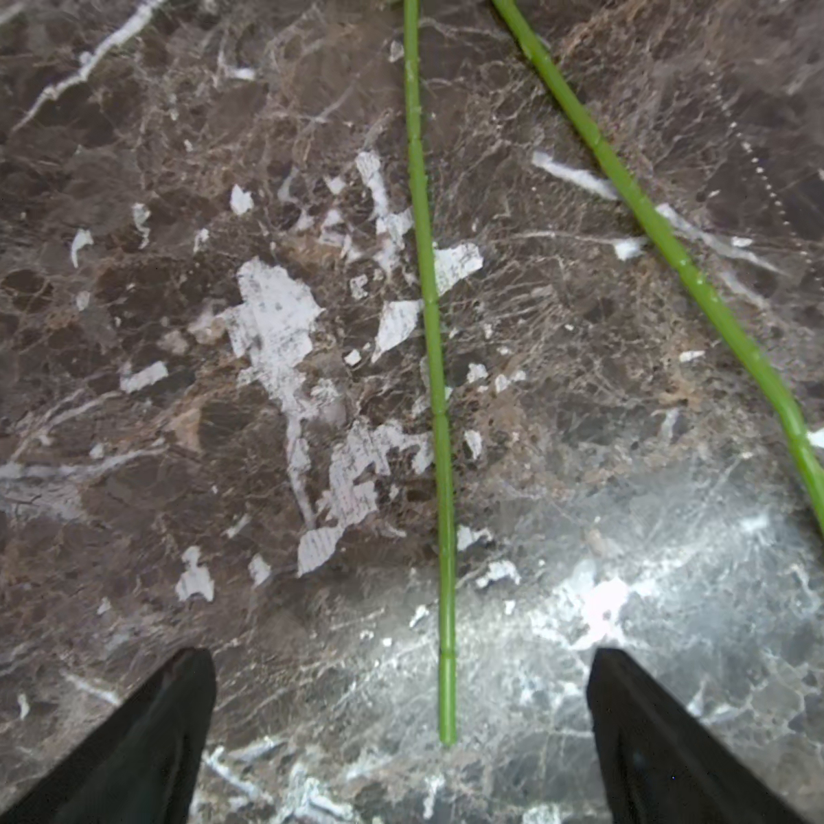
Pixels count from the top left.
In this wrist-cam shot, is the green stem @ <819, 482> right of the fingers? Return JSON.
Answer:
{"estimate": true}
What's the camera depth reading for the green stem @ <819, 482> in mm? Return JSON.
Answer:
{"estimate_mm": 137}
